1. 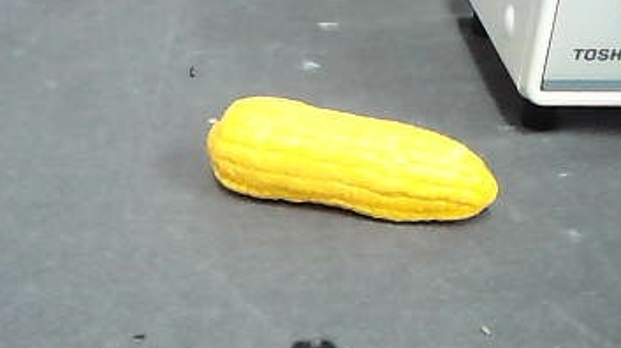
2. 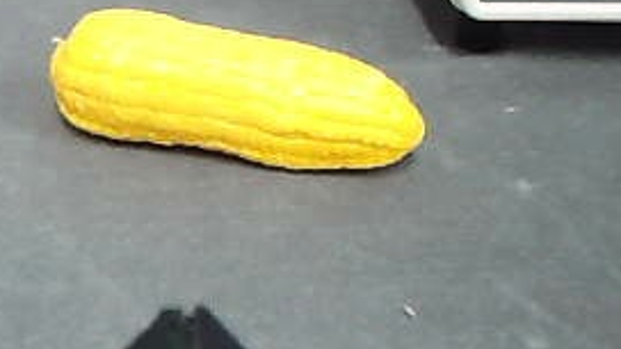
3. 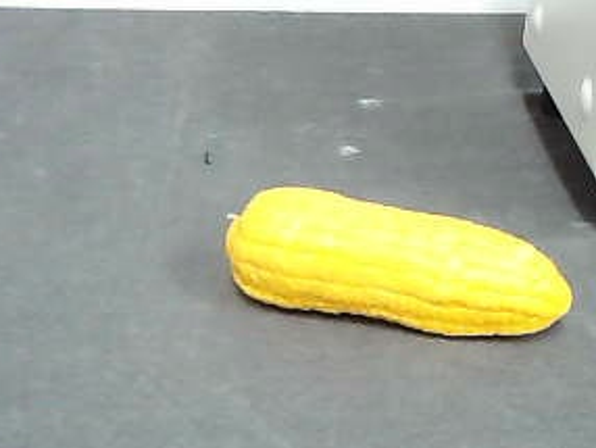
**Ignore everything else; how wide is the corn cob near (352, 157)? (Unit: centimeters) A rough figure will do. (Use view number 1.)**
around 4 cm

